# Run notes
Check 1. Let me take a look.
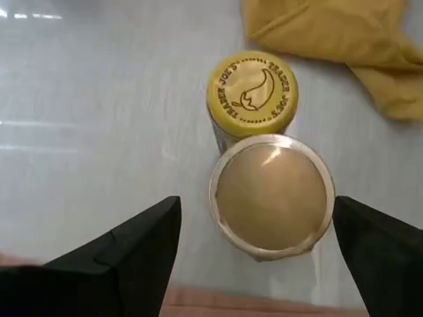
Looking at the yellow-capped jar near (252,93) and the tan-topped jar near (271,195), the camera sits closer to the tan-topped jar.
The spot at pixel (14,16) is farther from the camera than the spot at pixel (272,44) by 6.1 centimetres.
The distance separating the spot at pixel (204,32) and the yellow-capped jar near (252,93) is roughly 17.8 centimetres.
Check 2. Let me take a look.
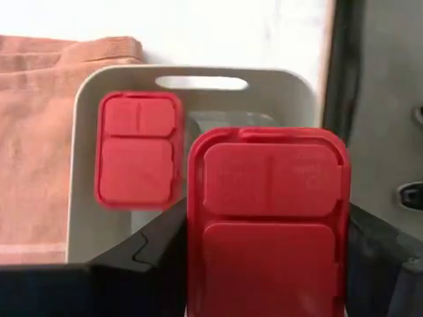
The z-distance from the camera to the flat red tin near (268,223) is 7.8 centimetres.
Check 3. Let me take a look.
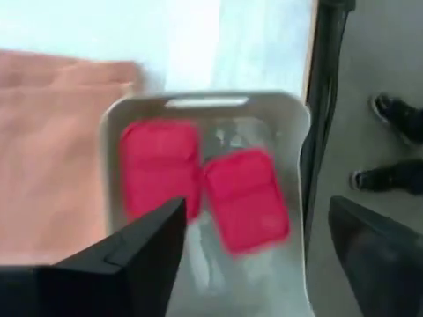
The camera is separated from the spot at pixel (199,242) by 25.8 centimetres.
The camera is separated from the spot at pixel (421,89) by 100.5 centimetres.
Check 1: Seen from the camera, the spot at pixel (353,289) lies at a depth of 20.9 centimetres.
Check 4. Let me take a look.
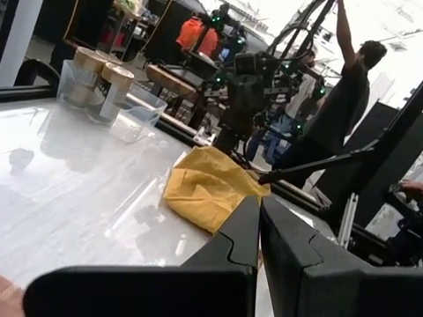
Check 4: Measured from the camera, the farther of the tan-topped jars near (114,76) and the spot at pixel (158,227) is the tan-topped jars near (114,76).
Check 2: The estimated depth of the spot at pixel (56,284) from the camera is 3.6 centimetres.
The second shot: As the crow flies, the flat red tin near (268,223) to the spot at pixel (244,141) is 2.4 centimetres.
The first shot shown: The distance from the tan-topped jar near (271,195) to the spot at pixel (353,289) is 14.5 centimetres.
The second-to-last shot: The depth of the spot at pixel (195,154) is 18.7 centimetres.
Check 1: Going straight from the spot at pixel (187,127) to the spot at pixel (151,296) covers 19.8 centimetres.
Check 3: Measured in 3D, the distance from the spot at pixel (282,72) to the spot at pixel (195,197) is 15.3 centimetres.
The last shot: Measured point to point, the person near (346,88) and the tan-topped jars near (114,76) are 152.3 centimetres apart.
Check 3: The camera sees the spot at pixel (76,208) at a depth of 24.5 centimetres.
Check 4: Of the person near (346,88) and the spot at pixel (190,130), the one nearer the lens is the spot at pixel (190,130).
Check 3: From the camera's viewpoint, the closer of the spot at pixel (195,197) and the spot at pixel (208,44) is the spot at pixel (195,197).
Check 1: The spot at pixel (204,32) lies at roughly 29.3 centimetres from the camera.
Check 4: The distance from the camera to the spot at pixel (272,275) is 8.3 centimetres.
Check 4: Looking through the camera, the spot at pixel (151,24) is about 527.5 centimetres away.
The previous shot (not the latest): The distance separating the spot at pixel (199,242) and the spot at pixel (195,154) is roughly 10.6 centimetres.
